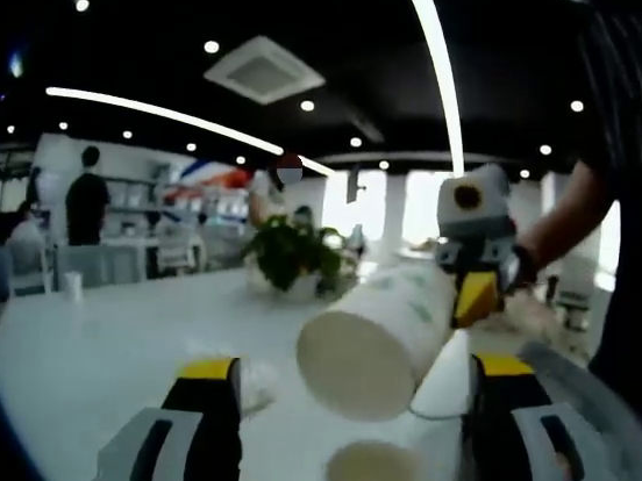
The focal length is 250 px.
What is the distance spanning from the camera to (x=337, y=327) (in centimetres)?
8.7

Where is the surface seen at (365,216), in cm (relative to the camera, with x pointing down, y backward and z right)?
(-55.7, -567.0, 103.3)

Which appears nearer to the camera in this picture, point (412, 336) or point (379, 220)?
point (412, 336)

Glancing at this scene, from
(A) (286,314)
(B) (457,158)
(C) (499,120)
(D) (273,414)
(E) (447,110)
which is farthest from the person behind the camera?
(B) (457,158)

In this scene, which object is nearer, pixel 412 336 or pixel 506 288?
pixel 412 336

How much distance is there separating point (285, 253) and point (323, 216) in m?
5.417

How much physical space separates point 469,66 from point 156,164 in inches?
212.77

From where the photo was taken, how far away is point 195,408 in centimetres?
6.2

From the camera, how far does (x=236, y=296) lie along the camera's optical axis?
87.0cm

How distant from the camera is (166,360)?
379 mm

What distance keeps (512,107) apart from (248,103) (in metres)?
3.870

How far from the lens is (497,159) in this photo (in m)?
3.603

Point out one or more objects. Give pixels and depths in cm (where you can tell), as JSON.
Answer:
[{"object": "upright cup", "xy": [372, 479]}, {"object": "potted plant", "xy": [294, 257], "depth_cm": 78.6}, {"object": "white table", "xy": [102, 363]}, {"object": "small cup", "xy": [73, 284]}, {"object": "white paper cup", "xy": [375, 340], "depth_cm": 8.0}]

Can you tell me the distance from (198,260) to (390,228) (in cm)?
407.5

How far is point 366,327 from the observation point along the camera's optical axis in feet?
0.267

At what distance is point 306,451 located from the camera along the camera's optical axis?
22.3 centimetres

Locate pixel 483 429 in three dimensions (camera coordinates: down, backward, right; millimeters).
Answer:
(64, -52, 53)

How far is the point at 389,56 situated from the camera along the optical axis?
205.5 centimetres
